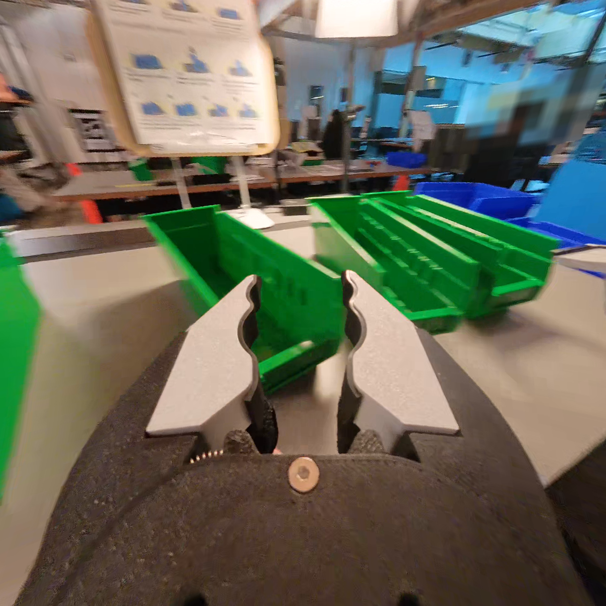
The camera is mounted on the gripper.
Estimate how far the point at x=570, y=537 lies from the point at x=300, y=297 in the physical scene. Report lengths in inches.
~11.2 inches
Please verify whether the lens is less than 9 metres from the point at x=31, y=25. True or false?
True
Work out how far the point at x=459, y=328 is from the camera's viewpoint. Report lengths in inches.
~12.9 inches
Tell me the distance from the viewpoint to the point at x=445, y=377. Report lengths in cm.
~7.5 centimetres
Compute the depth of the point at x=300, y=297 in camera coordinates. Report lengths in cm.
~26.3 centimetres
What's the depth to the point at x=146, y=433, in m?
~0.061 metres
